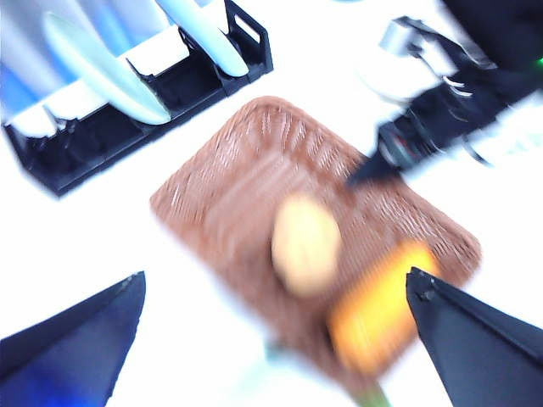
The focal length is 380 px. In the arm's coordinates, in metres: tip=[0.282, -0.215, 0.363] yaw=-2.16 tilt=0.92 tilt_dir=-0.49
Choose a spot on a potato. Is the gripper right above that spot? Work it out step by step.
Potato: at (305, 242)
Going straight down, the gripper lands at: (317, 392)
Gap right in the picture ~ -0.001 m
Gap up in the picture ~ 0.134 m
Picture right, in the arm's axes = (cos(yaw), sin(yaw)) = (cos(-2.16), sin(-2.16)) = (-0.556, -0.831)
Picture up, in the arm's axes = (-sin(yaw), cos(yaw)) = (0.831, -0.556)
Move = gap right * picture right + gap up * picture up = -0.001 * (-0.556, -0.831) + 0.134 * (0.831, -0.556) = (0.112, -0.074) m
New position = tip + move = (0.282, -0.215) + (0.112, -0.074) = (0.394, -0.289) m
Distance to move = sqrt(0.112**2 + (-0.074)**2) = 0.134 m
Lined up (within 0.02 m)? 0.134 >= 0.02, so no
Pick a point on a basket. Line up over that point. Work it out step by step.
Basket: at (255, 170)
Going straight down, the gripper lands at: (317, 392)
Gap right in the picture ~ -0.069 m
Gap up in the picture ~ 0.276 m
Picture right, in the arm's axes = (cos(yaw), sin(yaw)) = (cos(-2.16), sin(-2.16)) = (-0.556, -0.831)
Picture up, in the arm's axes = (-sin(yaw), cos(yaw)) = (0.831, -0.556)
Move = gap right * picture right + gap up * picture up = -0.069 * (-0.556, -0.831) + 0.276 * (0.831, -0.556) = (0.268, -0.096) m
New position = tip + move = (0.282, -0.215) + (0.268, -0.096) = (0.550, -0.311) m
Distance to move = sqrt(0.268**2 + (-0.096)**2) = 0.285 m
Lined up before moving (within 0.02 m)? 0.285 >= 0.02, so no
